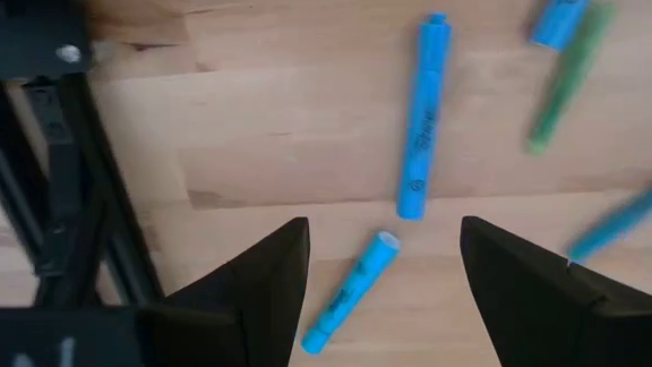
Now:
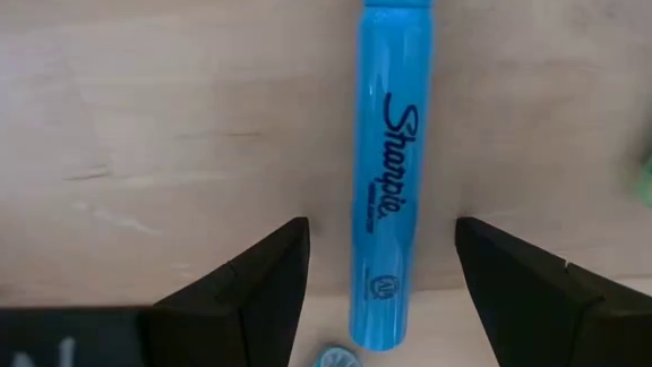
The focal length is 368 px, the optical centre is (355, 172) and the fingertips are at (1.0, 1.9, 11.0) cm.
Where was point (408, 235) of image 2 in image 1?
[427, 163]
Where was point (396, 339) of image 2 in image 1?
[421, 213]
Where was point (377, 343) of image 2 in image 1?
[410, 214]
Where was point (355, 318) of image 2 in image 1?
[402, 201]
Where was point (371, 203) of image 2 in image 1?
[413, 147]
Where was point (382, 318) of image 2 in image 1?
[415, 200]
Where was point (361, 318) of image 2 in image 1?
[403, 202]
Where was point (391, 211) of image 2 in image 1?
[423, 149]
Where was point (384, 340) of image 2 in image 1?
[416, 212]
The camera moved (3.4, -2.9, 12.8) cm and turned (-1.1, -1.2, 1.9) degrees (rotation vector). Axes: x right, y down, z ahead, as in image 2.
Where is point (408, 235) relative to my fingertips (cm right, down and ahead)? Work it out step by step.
Match in image 1: (427, 163)
Lens distortion: small
Without the rotation = (427, 163) rotated by (1.1, 1.2, -1.9) degrees = (435, 153)
Shift in y = 153 − 235 = -82 px
Pixels from centre = 153 − 172 = -19 px
Depth = (focal length × move down − pixels from centre × move ahead) ÷ shift = (368 × (-2.9) − (-19) × 12.8) ÷ (-82) = (-1067.2 − (-243.2)) ÷ (-82) = -824 ÷ (-82) = 10.0 cm
Right of the camera = (x − centre x) × depth ÷ focal length = (408 − 355) × 10.0 ÷ 368 = 1.4 cm
Down from the camera = (y − centre y) × depth ÷ focal length = (235 − 172) × 10.0 ÷ 368 = 1.7 cm
From the fingertips = (right, down, depth) − fingertips = (1.4, 1.7, 10.0) − (1.0, 1.9, 11.0) = (0.4, -0.2, -1.0) cm
Between the fingers? yes
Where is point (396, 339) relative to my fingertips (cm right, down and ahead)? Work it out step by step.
Match in image 1: (421, 213)
Lens distortion: small
Without the rotation = (421, 213) rotated by (1.1, 1.2, -1.9) degrees = (430, 204)
Shift in y = 204 − 339 = -135 px
Pixels from centre = 204 − 172 = 32 px
Depth = (focal length × move down − pixels from centre × move ahead) ÷ shift = (368 × (-2.9) − 32 × 12.8) ÷ (-135) = (-1067.2 − 409.6) ÷ (-135) = -1476.8 ÷ (-135) = 10.9 cm
Right of the camera = (x − centre x) × depth ÷ focal length = (396 − 355) × 10.9 ÷ 368 = 1.2 cm
Down from the camera = (y − centre y) × depth ÷ focal length = (339 − 172) × 10.9 ÷ 368 = 4.9 cm
From the fingertips = (right, down, depth) − fingertips = (1.2, 4.9, 10.9) − (1.0, 1.9, 11.0) = (0.2, 3.0, -0.1) cm
Between the fingers? no
